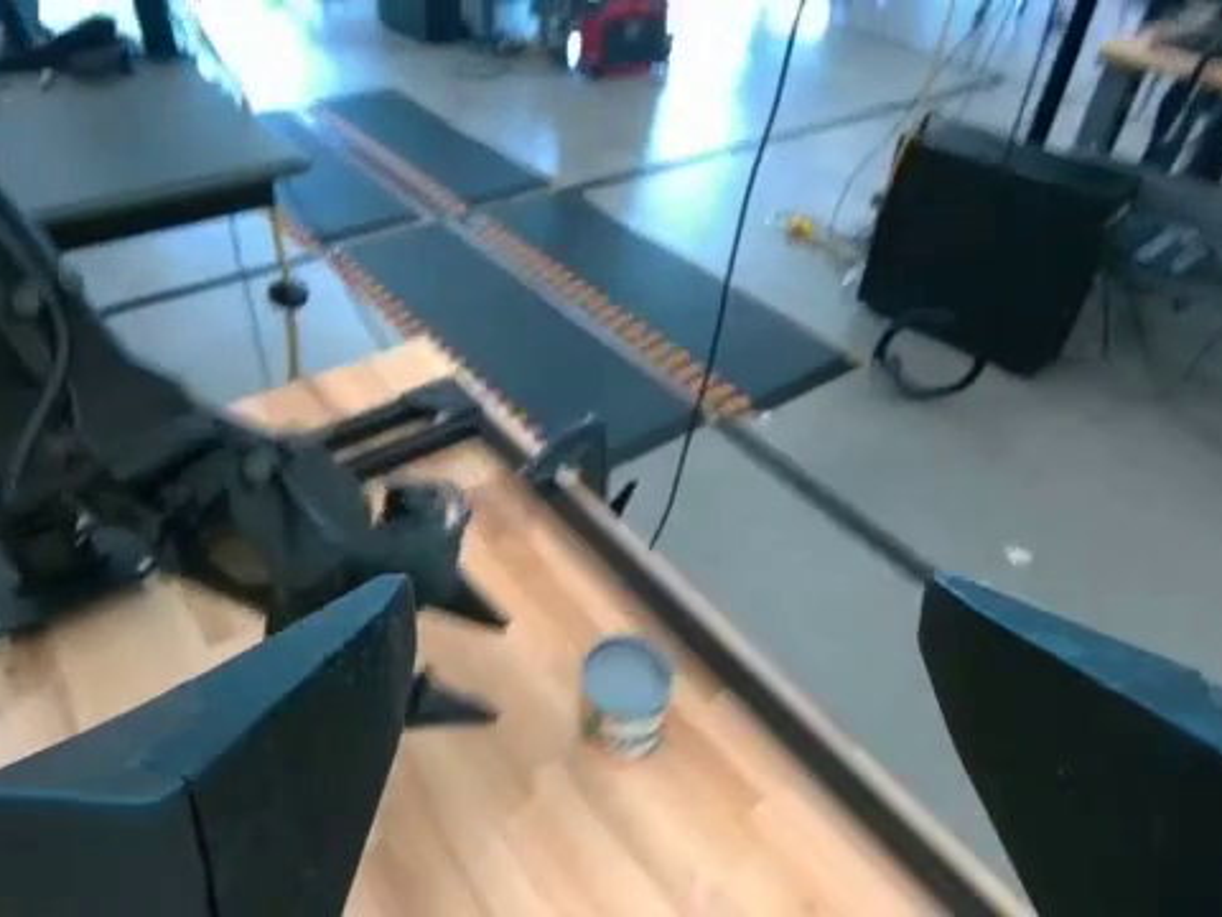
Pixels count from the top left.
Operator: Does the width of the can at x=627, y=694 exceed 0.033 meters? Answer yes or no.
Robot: yes
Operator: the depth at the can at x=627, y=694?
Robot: 54.3 centimeters
